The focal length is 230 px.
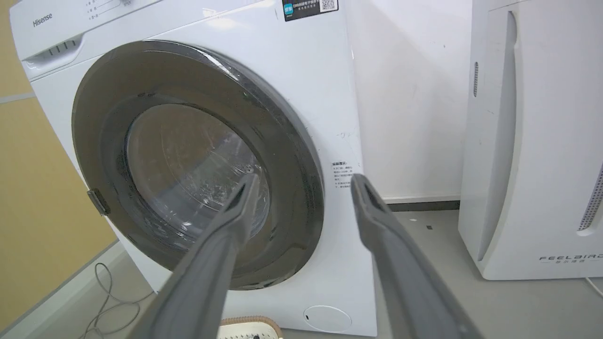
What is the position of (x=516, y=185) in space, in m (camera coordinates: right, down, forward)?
(0.448, 0.038, 0.466)

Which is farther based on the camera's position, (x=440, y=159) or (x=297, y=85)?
(x=440, y=159)

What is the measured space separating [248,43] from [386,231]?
30.7 cm

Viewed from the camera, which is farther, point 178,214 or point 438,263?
point 438,263

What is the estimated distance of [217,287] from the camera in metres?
0.065

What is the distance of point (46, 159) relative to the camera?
838 mm

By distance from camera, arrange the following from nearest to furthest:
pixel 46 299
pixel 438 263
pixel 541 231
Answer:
1. pixel 541 231
2. pixel 438 263
3. pixel 46 299

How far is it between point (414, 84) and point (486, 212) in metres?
0.432

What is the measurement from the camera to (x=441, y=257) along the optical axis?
0.730 meters

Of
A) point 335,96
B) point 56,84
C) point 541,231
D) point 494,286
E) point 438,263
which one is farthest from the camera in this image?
point 438,263

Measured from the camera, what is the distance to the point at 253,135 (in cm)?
33.5

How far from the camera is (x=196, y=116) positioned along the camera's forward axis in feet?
1.356

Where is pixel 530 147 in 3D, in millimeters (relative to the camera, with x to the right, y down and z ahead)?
(437, -38, 423)

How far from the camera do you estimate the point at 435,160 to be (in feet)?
2.724

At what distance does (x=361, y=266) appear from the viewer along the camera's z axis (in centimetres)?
44.2

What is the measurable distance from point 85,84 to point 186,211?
305 millimetres

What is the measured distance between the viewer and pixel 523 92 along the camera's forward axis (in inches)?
15.34

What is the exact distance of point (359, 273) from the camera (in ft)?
1.486

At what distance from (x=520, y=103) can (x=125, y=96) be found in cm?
67.4

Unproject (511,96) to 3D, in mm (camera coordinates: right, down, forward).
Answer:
(404, -136, 429)

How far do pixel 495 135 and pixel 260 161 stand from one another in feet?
1.622

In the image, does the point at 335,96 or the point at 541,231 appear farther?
the point at 541,231

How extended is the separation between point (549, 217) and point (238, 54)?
70.5 centimetres
